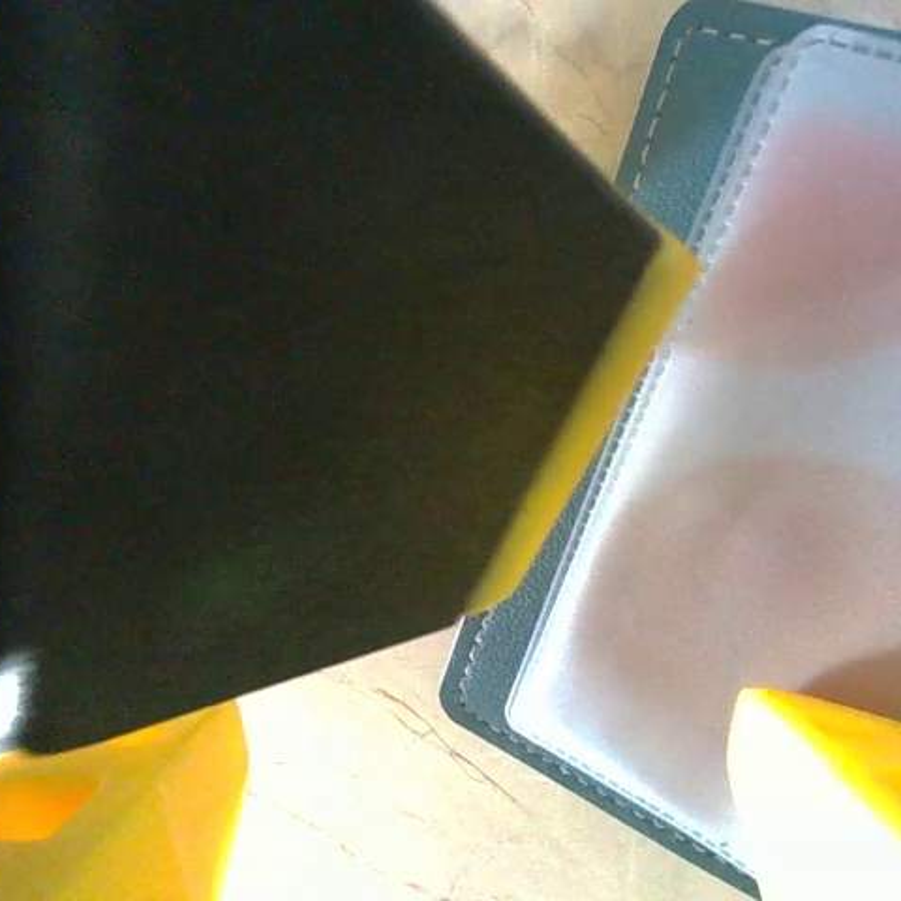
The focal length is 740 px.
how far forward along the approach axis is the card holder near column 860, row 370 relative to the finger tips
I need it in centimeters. Around 1.5 cm.
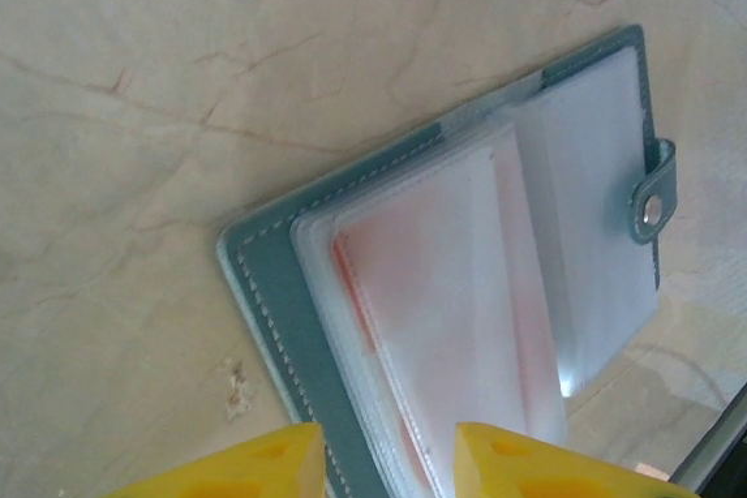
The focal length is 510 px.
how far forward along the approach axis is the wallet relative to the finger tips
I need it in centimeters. Around 3.6 cm.
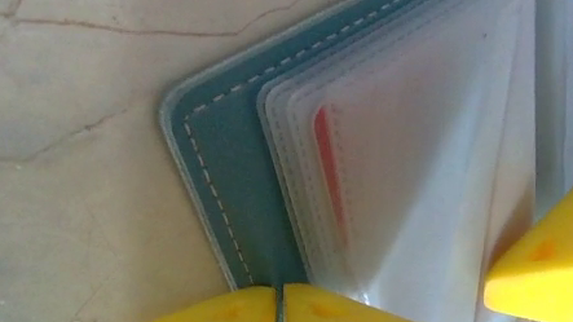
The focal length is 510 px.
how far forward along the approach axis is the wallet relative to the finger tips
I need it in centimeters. Around 0.5 cm.
